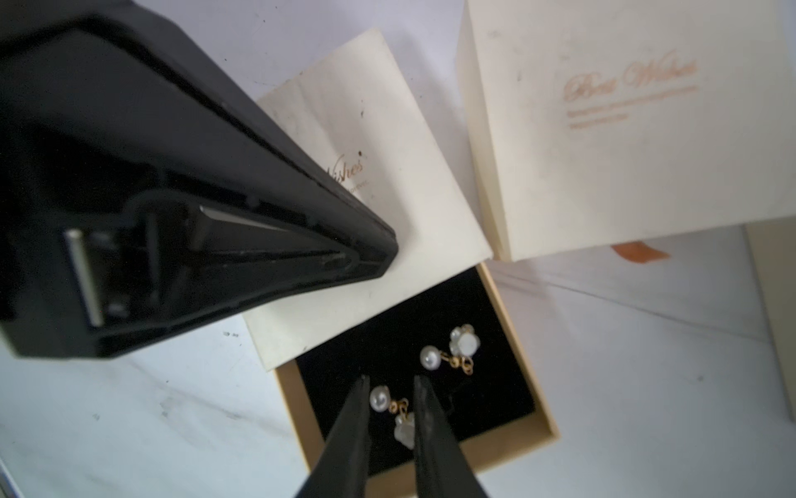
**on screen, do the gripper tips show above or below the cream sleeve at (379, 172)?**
The gripper tips appear below the cream sleeve at (379, 172) in the 2D image.

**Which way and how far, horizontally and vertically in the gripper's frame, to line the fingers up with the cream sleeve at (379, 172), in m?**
It's 0.005 meters left and 0.063 meters up in the gripper's frame.

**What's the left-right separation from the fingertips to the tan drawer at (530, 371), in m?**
Around 0.048 meters right.

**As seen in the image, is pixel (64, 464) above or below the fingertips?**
In the image, pixel (64, 464) is below the fingertips.

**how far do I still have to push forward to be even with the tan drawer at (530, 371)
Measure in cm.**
0.6 centimeters from the fingertips.

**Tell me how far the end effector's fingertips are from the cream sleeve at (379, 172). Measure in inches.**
Something like 2.9 inches.

